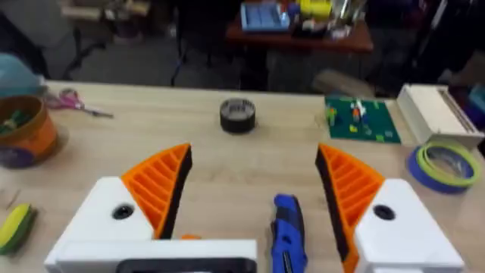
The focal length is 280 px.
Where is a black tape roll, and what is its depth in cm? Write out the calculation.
Position in the image: (238, 109)
Opposite edges: (220, 116), (255, 116)
Apparent size = 255 - 220 = 35 px
True size ~ 7.8 cm
Distance = focal length * true size / apparent size = 280 * 7.8 / 35 = 62.4 cm
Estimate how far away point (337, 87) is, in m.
2.059
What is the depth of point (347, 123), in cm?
66.6
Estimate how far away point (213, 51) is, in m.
1.917
